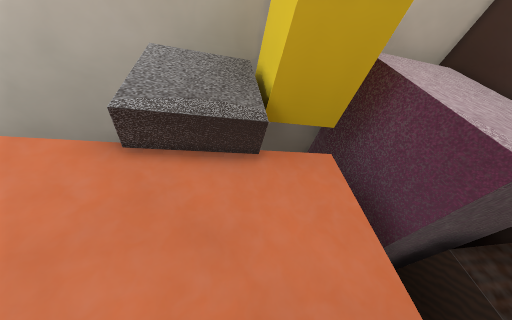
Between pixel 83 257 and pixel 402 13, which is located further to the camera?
pixel 402 13

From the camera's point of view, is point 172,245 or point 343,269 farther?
point 343,269

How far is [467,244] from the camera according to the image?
885 mm

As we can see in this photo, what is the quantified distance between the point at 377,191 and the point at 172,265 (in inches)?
29.04

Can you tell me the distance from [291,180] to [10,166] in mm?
623

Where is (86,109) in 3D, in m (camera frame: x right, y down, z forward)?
(-0.822, -0.245, 0.938)

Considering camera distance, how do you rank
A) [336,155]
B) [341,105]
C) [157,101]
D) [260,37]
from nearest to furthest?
1. [157,101]
2. [341,105]
3. [260,37]
4. [336,155]

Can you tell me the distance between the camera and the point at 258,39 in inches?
32.19

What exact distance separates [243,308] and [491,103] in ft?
3.272

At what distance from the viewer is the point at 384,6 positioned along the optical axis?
48.9cm

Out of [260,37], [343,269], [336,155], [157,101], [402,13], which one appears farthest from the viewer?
[336,155]

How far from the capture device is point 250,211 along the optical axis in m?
0.446

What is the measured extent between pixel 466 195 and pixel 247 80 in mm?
677

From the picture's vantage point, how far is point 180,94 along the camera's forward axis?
495 millimetres

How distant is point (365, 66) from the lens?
0.602m

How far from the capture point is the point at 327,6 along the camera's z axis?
0.472 meters

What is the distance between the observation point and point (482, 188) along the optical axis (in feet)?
1.518

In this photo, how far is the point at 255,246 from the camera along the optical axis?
0.395 m

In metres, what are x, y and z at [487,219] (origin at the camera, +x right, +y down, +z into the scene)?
(0.743, 0.191, 0.620)

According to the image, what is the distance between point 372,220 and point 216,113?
2.353 feet

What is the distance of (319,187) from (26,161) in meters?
0.686

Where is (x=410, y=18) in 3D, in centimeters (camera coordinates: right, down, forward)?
(67.1, -61.5, 84.0)

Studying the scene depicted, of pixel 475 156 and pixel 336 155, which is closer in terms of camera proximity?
pixel 475 156
